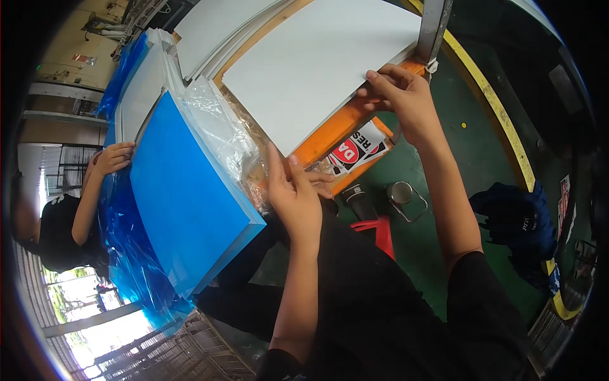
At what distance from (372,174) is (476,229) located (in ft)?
2.31

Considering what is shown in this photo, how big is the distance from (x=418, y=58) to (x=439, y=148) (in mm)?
179

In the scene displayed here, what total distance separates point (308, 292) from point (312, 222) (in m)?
0.13

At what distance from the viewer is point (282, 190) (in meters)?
0.27

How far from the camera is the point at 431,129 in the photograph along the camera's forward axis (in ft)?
0.65

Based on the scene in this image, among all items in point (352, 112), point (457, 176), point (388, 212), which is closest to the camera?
point (457, 176)

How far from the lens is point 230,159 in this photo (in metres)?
0.26

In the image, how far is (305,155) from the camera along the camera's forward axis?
30.1 cm

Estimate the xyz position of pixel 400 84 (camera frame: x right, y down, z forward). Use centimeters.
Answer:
(13.2, -15.9, 21.9)

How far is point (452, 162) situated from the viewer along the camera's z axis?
0.699ft

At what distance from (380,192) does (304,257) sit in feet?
2.51

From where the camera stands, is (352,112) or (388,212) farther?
(388,212)

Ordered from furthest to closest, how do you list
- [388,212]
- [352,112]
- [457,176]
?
[388,212] > [352,112] > [457,176]

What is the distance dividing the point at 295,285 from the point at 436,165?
0.913 ft

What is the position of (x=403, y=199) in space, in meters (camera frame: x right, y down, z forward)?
(0.403, 0.014, 0.742)

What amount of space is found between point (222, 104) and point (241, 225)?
0.23 m

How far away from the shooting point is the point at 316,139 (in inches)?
11.81

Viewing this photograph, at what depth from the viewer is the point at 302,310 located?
29.9cm

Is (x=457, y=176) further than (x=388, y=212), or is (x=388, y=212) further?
(x=388, y=212)

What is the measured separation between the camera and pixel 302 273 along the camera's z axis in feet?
0.93

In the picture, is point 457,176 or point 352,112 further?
point 352,112

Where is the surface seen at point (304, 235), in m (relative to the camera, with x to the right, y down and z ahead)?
(-0.004, 0.056, 0.270)

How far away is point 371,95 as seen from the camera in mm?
262
